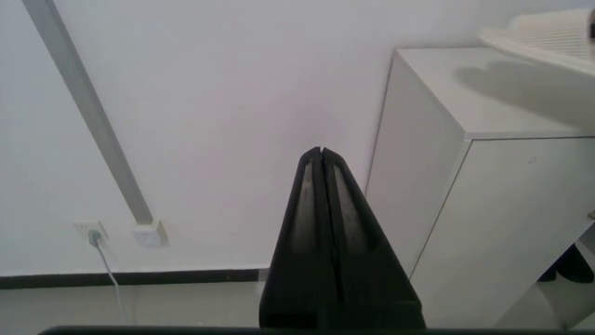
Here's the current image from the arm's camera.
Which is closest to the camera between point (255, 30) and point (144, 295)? Point (255, 30) sits closer.
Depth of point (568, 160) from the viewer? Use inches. Somewhere near 16 inches.
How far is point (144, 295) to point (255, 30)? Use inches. It's about 37 inches.
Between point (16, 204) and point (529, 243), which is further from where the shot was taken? Point (16, 204) lies farther out.
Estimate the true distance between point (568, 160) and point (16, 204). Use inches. The distance is about 46 inches.
